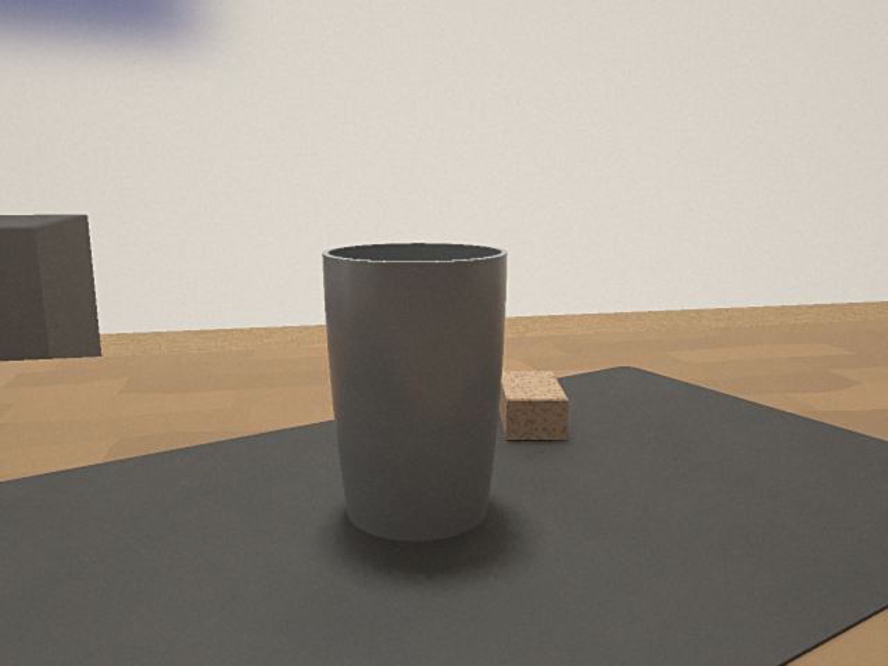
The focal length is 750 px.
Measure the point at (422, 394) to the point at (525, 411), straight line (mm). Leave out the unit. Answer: 137
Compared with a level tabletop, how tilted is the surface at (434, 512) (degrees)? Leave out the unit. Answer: 83
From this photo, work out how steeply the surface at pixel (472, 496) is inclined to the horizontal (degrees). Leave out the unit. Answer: 84
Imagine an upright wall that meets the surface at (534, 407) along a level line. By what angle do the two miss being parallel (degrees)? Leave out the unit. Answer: 1
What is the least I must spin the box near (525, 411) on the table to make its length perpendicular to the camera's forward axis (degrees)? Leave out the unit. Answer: 90
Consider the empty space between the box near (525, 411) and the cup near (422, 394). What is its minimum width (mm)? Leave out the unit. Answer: 60
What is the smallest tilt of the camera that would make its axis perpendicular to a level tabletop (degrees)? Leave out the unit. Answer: 78
